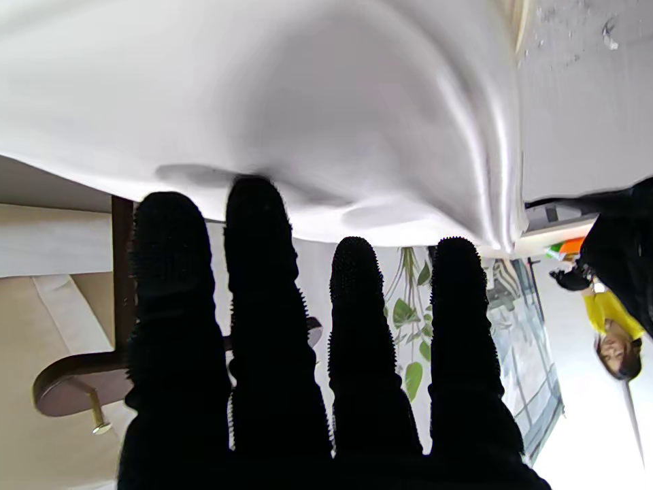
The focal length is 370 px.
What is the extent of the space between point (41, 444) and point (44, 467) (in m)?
0.021

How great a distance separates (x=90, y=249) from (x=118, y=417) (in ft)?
0.655

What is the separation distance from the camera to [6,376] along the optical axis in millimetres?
361

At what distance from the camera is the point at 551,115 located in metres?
0.331

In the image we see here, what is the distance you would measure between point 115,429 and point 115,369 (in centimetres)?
18.7

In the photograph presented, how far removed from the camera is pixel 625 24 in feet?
0.716

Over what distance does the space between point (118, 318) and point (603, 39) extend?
385 mm

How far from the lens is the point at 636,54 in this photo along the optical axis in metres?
0.247

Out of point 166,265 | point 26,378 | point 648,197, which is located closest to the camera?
point 166,265

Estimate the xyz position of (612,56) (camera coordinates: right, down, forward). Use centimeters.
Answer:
(20.1, -13.3, 24.9)

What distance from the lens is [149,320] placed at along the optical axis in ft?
0.280

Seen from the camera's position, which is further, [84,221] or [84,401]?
[84,221]

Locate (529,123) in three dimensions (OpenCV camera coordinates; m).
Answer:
(0.194, -0.116, 0.345)

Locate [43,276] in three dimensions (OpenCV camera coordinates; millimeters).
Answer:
(-310, 35, 420)

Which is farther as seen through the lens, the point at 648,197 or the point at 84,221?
the point at 84,221

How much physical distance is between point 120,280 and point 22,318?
7.75 inches

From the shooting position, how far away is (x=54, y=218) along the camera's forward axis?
0.426 metres

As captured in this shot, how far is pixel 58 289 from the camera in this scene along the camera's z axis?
1.393 ft

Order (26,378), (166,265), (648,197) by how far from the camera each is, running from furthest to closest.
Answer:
1. (26,378)
2. (648,197)
3. (166,265)

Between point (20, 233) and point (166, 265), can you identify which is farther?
point (20, 233)

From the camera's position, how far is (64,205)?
40.5 cm

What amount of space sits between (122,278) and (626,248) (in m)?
0.311

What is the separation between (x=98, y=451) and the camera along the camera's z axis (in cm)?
37.9
